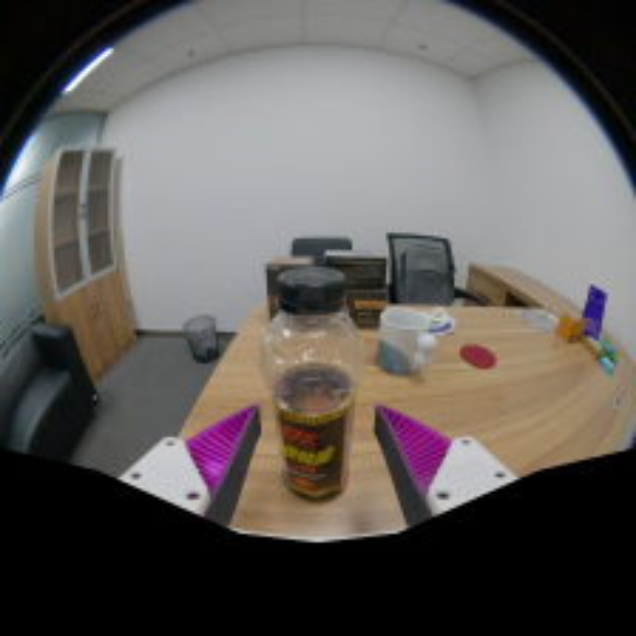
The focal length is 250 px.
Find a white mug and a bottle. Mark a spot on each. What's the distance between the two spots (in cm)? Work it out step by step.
White mug: pixel (404, 342), depth ≈ 38.4 cm
Bottle: pixel (313, 353), depth ≈ 13.8 cm
Difference in the image plane ≈ 14.2 cm
Depth difference = 38.4 − 13.8 = 24.6 cm
Total distance = √(difference in the image plane² + depth difference²) = √(14.2² + 24.6²) = 28.4 cm
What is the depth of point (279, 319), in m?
0.151
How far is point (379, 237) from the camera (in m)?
1.688
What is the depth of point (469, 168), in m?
1.429
